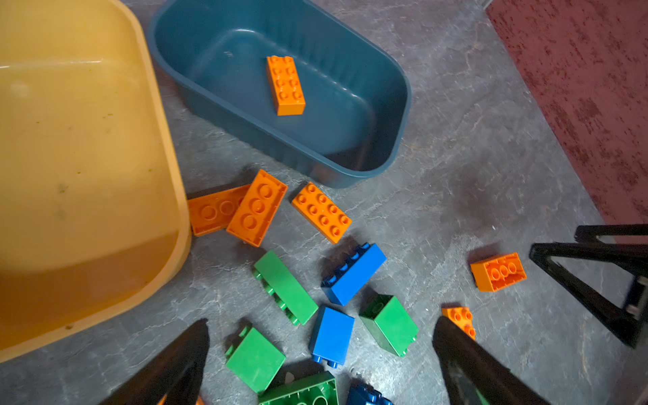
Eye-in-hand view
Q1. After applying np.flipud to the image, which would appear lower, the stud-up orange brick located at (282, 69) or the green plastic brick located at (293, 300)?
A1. The stud-up orange brick

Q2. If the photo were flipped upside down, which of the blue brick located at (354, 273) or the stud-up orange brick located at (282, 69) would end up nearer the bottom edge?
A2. The stud-up orange brick

